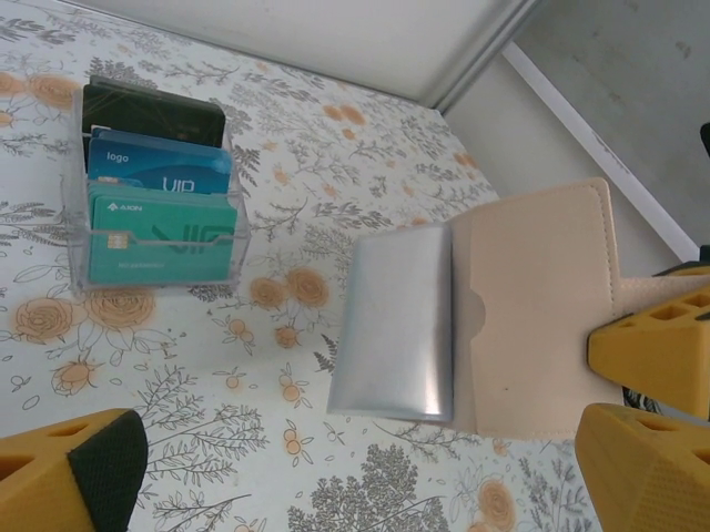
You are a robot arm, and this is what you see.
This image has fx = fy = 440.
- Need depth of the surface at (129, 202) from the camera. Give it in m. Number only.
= 0.260
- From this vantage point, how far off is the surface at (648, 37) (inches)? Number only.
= 25.0
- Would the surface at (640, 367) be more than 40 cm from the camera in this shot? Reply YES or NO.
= NO.
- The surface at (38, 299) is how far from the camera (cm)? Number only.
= 25.1
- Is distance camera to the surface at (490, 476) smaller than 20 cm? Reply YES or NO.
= NO.
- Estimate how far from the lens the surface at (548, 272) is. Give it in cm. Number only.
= 17.7
